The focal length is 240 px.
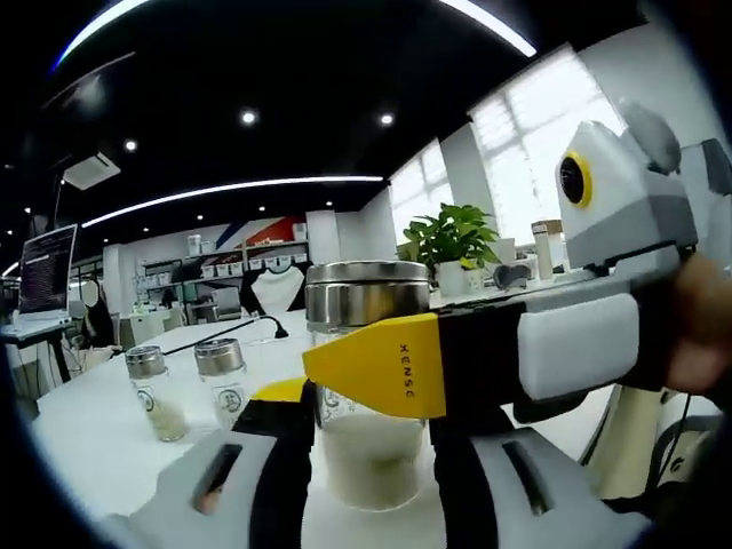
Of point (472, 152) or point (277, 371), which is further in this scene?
point (472, 152)

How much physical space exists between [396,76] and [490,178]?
160.1 centimetres

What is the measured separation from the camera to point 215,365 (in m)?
0.15

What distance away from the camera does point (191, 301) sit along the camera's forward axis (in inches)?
117.86

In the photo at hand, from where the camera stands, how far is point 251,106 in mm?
2080

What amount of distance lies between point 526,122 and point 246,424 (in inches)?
110.21

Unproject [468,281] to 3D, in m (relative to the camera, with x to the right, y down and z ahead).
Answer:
(0.349, 0.035, 0.842)

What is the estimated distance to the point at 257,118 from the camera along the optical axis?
2.34m

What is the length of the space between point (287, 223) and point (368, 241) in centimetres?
197.7

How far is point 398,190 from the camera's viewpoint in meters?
4.24

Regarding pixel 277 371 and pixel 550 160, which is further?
pixel 550 160

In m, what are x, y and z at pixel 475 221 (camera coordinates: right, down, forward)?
(0.384, -0.194, 0.843)

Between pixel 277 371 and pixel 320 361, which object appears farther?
pixel 277 371

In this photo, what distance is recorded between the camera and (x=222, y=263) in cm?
452.1

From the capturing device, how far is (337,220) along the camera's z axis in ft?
18.79

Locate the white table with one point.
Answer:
(92,446)

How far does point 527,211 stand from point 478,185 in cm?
71.8

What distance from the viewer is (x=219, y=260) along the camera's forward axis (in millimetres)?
4516

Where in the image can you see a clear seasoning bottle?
(366, 295)
